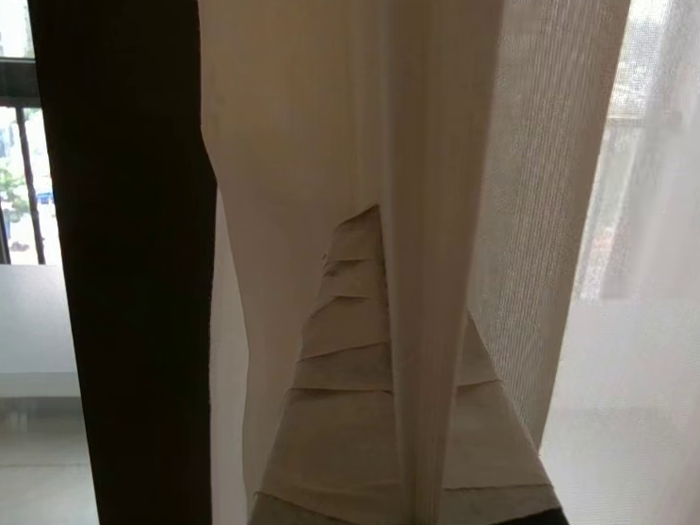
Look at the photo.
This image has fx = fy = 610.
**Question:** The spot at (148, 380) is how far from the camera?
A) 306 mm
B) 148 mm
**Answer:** A

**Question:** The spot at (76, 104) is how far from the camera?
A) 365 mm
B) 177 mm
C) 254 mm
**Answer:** C

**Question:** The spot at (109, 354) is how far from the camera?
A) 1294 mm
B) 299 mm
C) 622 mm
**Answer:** B

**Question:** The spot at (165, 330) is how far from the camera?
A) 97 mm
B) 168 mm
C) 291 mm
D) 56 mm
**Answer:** C

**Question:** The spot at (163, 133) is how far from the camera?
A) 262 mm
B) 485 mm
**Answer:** A

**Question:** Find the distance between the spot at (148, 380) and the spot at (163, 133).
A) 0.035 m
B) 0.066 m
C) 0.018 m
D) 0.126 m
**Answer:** D

